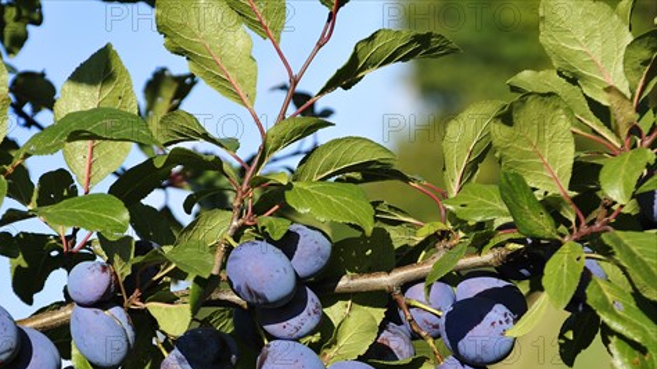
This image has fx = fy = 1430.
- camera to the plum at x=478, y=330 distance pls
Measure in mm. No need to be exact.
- 615 millimetres
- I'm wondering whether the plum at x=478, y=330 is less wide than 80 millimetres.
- yep
